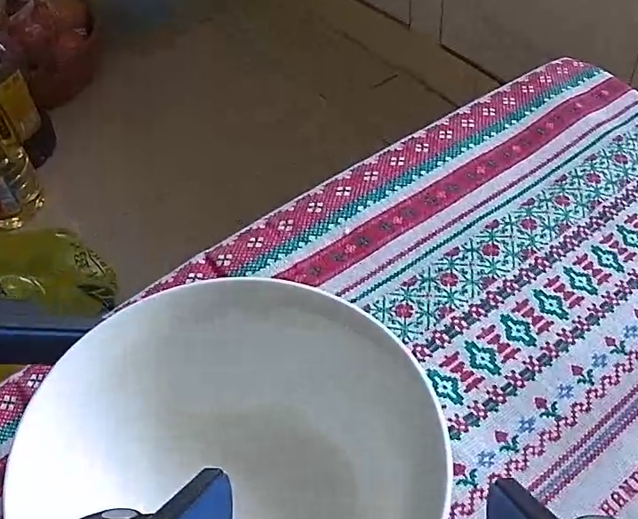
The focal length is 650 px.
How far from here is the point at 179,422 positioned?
186 mm

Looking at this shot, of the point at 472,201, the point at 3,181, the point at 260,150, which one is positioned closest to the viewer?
the point at 472,201

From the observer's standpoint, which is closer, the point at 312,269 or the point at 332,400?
the point at 332,400

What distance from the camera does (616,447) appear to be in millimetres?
196

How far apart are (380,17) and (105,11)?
23.40 inches

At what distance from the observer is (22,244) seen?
0.833 metres

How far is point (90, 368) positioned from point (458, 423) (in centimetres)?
11.7

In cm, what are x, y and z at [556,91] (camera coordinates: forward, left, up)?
(31.5, -11.9, 8.8)

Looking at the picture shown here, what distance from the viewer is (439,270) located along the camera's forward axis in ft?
0.811

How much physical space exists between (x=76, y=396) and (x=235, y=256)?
0.105 meters

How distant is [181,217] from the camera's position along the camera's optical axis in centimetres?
107.4

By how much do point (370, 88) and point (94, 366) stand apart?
1141 mm

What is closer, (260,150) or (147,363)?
(147,363)

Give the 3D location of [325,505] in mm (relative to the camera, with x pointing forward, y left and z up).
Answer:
(168, -1, -65)

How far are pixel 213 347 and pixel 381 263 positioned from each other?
90 mm

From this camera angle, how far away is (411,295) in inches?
9.49

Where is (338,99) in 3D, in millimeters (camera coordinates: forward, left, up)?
(1232, -34, 303)

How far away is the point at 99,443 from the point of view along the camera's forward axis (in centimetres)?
17.2

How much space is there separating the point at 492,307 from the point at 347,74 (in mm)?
1117

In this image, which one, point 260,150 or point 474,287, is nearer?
point 474,287

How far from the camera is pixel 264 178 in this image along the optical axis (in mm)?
1115

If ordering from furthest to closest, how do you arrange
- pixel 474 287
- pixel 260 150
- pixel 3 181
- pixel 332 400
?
1. pixel 260 150
2. pixel 3 181
3. pixel 474 287
4. pixel 332 400

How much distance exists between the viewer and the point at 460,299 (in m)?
0.238
